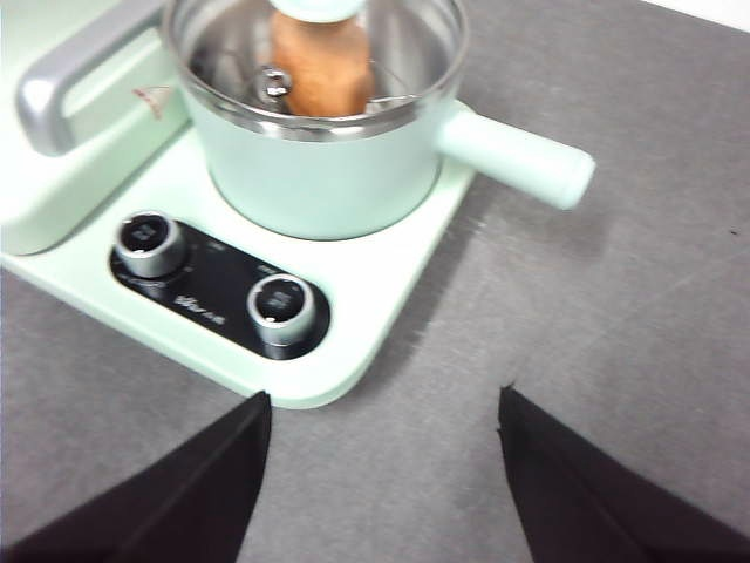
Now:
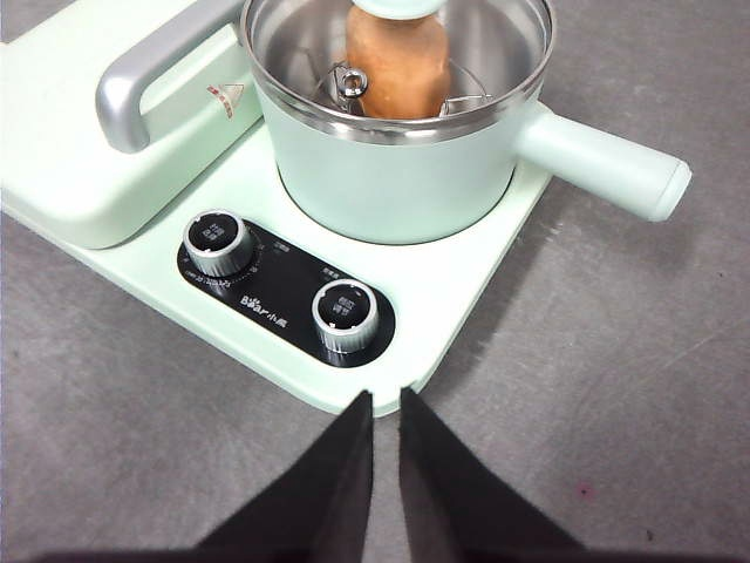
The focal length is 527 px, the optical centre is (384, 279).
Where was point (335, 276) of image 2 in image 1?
[270, 272]
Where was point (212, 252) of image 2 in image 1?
[144, 253]
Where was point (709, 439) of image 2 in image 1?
[626, 408]
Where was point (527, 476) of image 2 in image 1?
[464, 454]
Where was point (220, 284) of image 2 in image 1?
[154, 285]
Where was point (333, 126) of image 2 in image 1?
[260, 124]
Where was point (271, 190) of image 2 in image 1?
[203, 191]
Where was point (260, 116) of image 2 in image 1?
[188, 117]
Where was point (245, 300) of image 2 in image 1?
[180, 300]
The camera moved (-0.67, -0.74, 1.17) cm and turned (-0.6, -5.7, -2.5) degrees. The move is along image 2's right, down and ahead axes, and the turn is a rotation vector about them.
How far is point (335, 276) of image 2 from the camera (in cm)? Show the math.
Match in image 1: (270, 272)
Lens distortion: small
With the camera's turn undone = (270, 272) rotated by (0.6, 5.7, 2.5) degrees = (324, 263)
Shift in y = 263 − 276 = -13 px
Pixels from centre = 263 − 279 = -16 px
Depth = (focal length × move down − pixels from centre × move ahead) / shift = (527 × (-0.74) − (-16) × 1.17) / (-13) = (-389.98 − (-18.72)) / (-13) = -371.26 / (-13) = 28.6 cm
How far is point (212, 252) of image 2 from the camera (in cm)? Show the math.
Match in image 1: (144, 253)
Lens distortion: small
With the camera's turn undone = (144, 253) rotated by (0.6, 5.7, 2.5) degrees = (206, 240)
Shift in y = 240 − 252 = -12 px
Pixels from centre = 240 − 279 = -39 px
Depth = (focal length × move down − pixels from centre × move ahead) / shift = (527 × (-0.74) − (-39) × 1.17) / (-12) = (-389.98 − (-45.63)) / (-12) = -344.35 / (-12) = 28.7 cm
